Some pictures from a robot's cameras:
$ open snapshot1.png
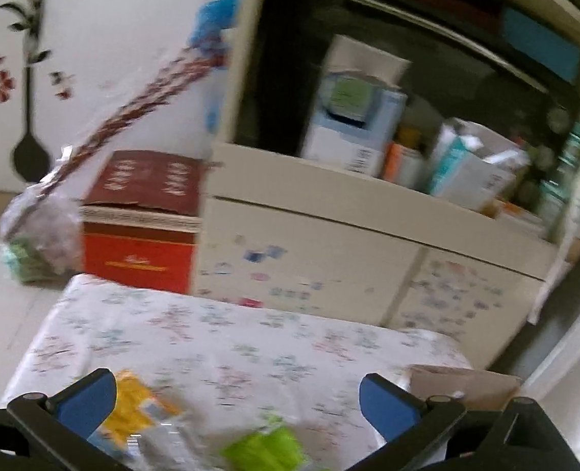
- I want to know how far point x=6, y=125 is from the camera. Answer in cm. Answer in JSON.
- {"answer_cm": 76.2}
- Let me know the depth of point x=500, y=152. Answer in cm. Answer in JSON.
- {"answer_cm": 38.2}
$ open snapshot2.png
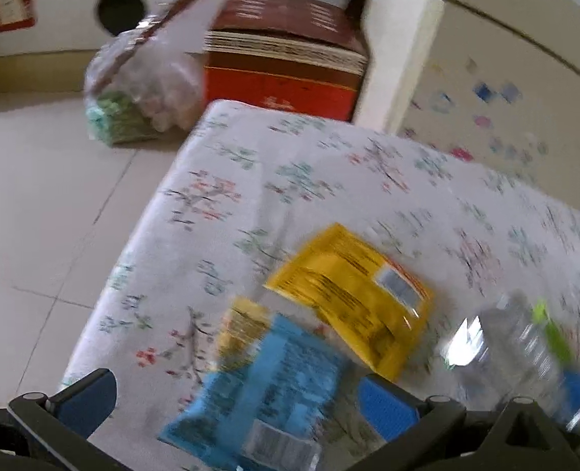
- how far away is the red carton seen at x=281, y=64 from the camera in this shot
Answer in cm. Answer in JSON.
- {"answer_cm": 48.0}
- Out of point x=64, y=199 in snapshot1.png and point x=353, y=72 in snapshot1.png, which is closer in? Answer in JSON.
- {"answer": "point x=353, y=72 in snapshot1.png"}
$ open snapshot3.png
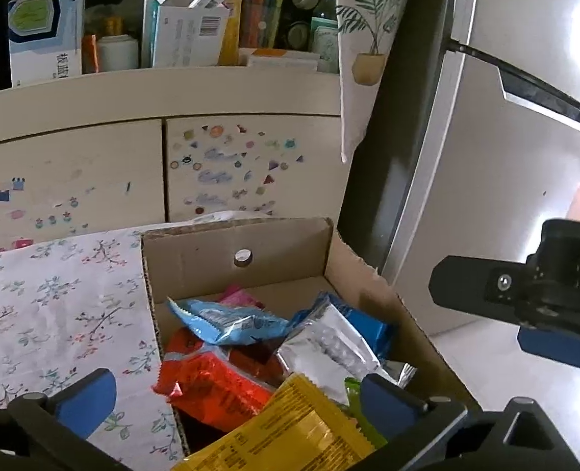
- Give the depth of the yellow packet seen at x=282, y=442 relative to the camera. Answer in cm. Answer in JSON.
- {"answer_cm": 16.2}
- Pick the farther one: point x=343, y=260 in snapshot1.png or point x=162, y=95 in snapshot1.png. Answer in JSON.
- {"answer": "point x=162, y=95 in snapshot1.png"}
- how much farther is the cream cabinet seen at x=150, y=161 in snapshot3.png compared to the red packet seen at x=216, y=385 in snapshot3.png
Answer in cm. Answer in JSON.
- {"answer_cm": 23.3}
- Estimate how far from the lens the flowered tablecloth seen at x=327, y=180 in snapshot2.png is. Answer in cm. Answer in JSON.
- {"answer_cm": 28.2}
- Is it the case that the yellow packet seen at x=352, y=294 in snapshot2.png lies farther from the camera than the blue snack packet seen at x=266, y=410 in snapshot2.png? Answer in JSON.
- {"answer": true}
